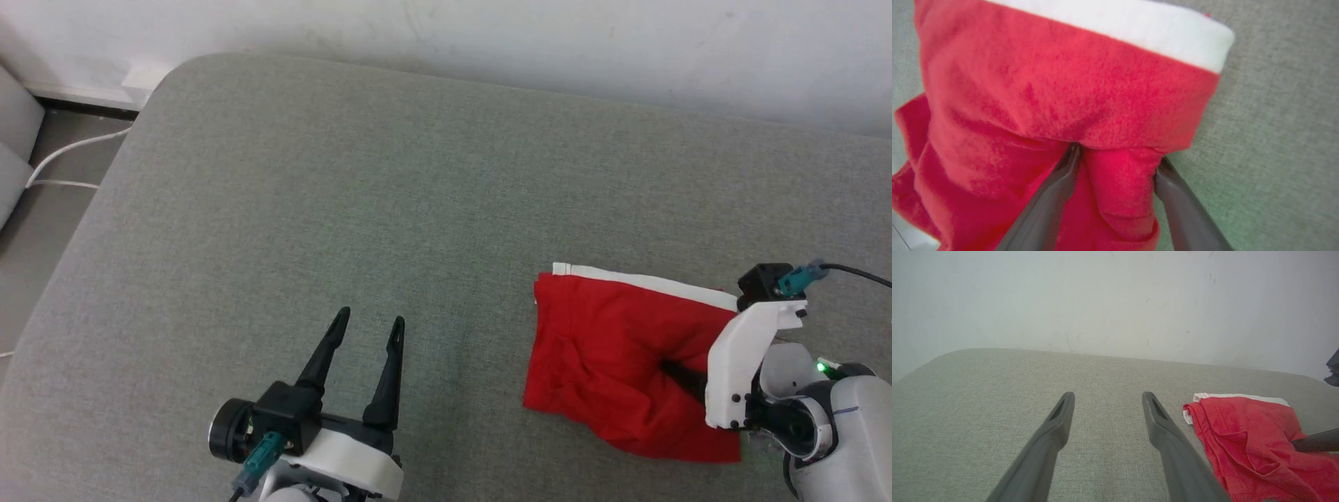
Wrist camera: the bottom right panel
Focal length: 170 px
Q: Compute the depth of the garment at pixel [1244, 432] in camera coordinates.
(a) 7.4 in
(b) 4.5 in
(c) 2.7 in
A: (a) 7.4 in
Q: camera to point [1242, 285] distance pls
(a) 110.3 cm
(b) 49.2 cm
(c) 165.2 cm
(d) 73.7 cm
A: (b) 49.2 cm
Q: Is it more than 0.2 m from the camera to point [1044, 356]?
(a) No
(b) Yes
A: (b) Yes
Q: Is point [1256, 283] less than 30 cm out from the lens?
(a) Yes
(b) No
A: (b) No
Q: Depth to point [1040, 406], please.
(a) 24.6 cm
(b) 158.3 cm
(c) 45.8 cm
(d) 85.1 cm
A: (a) 24.6 cm
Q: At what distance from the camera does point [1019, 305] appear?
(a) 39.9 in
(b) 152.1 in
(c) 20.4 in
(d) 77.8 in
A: (c) 20.4 in
